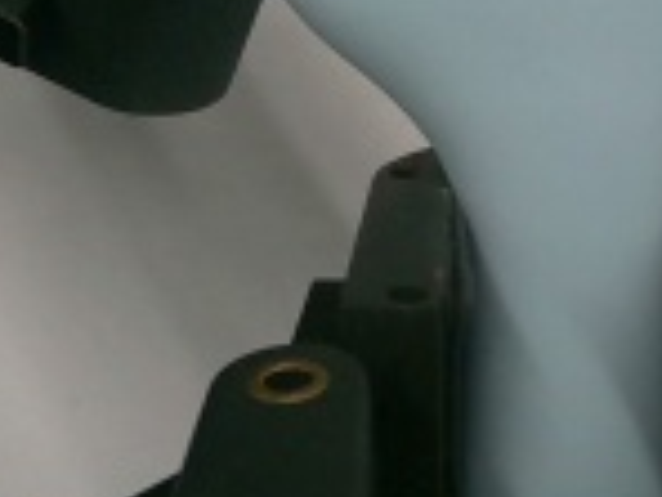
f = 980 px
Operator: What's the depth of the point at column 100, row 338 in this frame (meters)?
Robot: ~0.202 m
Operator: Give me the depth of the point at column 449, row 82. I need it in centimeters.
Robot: ~8.3 cm
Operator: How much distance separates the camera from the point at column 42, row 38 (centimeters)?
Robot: ~10.5 cm
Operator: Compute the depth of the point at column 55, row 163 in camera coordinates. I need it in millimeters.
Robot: ~221 mm
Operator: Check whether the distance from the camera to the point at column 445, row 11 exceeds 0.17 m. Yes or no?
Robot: no
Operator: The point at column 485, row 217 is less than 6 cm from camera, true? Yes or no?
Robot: no
